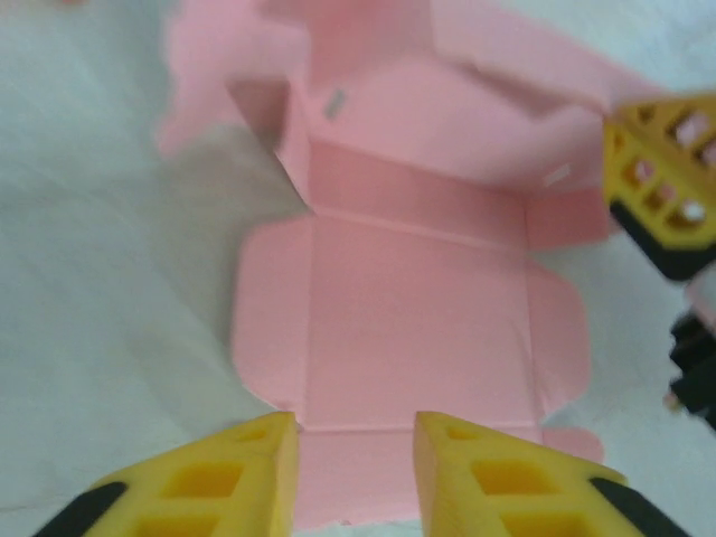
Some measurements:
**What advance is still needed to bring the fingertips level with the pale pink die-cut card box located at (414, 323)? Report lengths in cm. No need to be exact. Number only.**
13

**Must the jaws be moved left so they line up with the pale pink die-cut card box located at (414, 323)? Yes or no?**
no

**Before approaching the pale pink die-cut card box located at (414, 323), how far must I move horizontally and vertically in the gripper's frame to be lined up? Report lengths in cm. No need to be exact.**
right: 3 and down: 5

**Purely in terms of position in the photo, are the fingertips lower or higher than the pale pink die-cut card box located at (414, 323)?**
lower

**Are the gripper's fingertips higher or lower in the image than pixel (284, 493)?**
higher

